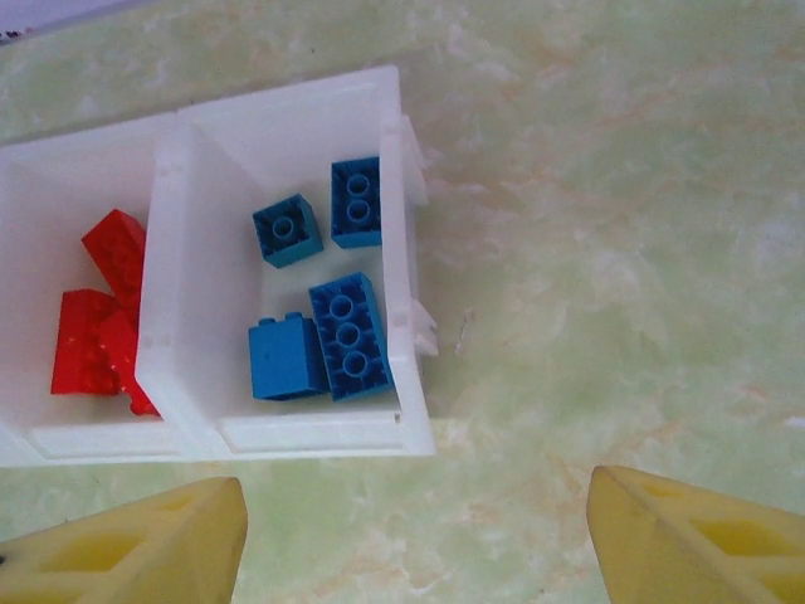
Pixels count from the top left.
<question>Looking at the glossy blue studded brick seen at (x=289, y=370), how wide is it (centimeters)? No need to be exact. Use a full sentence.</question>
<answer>From the image, the width of the glossy blue studded brick seen at (x=289, y=370) is estimated at 4 centimeters.</answer>
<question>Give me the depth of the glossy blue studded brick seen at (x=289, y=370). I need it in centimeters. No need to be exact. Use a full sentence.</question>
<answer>Looking through the camera, the glossy blue studded brick seen at (x=289, y=370) is about 25 centimeters away.</answer>
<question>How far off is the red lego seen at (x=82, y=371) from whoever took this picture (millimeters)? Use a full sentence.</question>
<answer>The red lego seen at (x=82, y=371) appears at a camera distance of 289 millimeters.</answer>
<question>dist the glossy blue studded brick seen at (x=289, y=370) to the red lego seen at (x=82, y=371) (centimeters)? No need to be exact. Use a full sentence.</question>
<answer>Measured in 3D, the distance from the glossy blue studded brick seen at (x=289, y=370) to the red lego seen at (x=82, y=371) is 14 centimeters.</answer>
